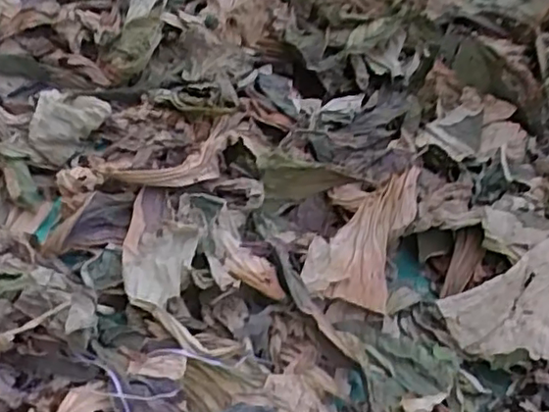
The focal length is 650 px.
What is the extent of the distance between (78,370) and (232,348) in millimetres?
167

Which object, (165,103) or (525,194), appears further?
(165,103)

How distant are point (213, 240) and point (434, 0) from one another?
634 millimetres

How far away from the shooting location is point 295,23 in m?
1.155

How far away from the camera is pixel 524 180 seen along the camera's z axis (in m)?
0.949

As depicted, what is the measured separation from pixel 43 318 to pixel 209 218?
241mm

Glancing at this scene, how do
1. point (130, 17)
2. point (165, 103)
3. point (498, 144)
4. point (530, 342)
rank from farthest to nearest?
point (130, 17) → point (165, 103) → point (498, 144) → point (530, 342)

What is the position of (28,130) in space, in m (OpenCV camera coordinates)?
(-0.383, -0.117, 1.023)

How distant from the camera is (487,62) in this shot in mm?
1076

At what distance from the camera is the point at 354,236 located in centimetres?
84.8

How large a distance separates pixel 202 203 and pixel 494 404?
0.442 metres

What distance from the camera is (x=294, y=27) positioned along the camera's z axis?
1165 millimetres

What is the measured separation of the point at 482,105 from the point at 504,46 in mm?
124

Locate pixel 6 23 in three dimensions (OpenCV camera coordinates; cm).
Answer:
(-53.5, -36.5, 131.0)

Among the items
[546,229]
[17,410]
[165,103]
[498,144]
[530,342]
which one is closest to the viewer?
[17,410]

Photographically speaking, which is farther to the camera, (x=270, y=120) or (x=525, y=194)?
(x=270, y=120)

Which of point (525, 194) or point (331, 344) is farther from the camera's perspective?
point (525, 194)

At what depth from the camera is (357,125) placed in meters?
1.032

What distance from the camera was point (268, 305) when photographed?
30.67 inches

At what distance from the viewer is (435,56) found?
1.083 m

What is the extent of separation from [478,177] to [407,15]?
32.5 cm

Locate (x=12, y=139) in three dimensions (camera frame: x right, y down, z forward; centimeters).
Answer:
(-41.3, -10.4, 103.2)

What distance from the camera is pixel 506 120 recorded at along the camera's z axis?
3.438 ft
